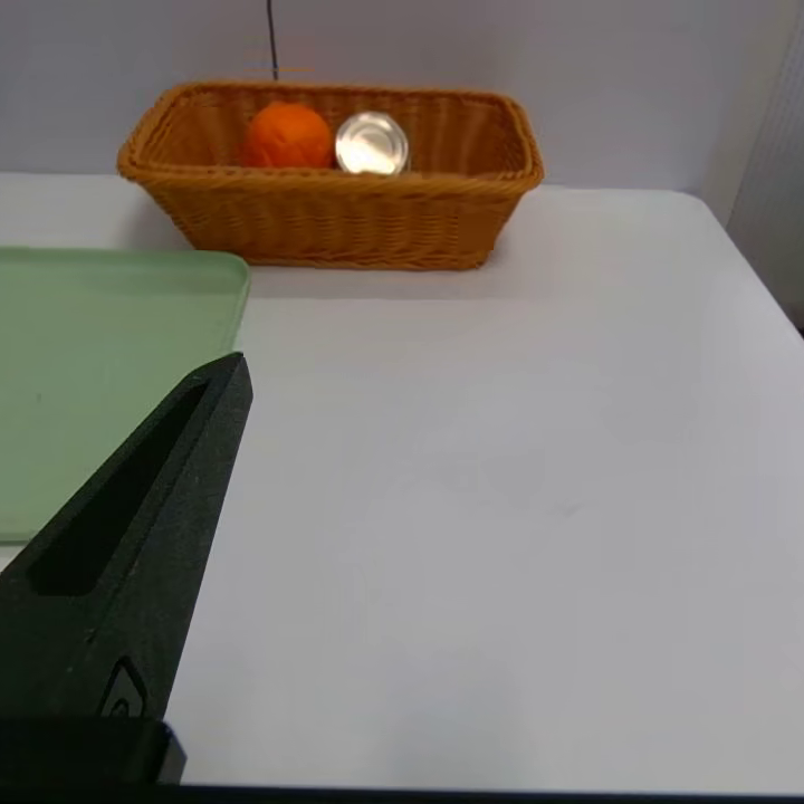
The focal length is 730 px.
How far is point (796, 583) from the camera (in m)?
0.354
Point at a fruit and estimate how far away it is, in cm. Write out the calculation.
Pixel: (286, 137)
Edge pixels: (247, 134), (332, 135)
Size in the image = √((332 − 247)² + (135 − 134)²) = 85 px
True size ≈ 6.6 cm
Distance = focal length × true size ÷ size in the image = 730 × 6.6 ÷ 85 = 56.7 cm
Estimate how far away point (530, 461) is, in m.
0.404
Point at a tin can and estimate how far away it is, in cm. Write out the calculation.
Pixel: (371, 141)
Edge pixels: (335, 143), (408, 143)
Size in the image = 408 − 335 = 73 px
True size ≈ 5.8 cm
Distance = focal length × true size ÷ size in the image = 730 × 5.8 ÷ 73 = 58.0 cm
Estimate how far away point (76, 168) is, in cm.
64.9
